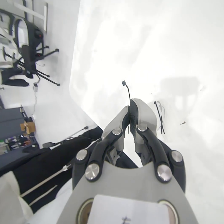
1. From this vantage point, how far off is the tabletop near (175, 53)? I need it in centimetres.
16.5
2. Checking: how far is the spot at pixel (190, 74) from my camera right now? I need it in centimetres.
15.7
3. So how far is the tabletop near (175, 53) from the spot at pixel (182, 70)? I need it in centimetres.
3.8
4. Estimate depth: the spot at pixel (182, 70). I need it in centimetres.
16.5
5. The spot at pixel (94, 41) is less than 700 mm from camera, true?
Yes.
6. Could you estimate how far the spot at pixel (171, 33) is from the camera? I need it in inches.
6.4
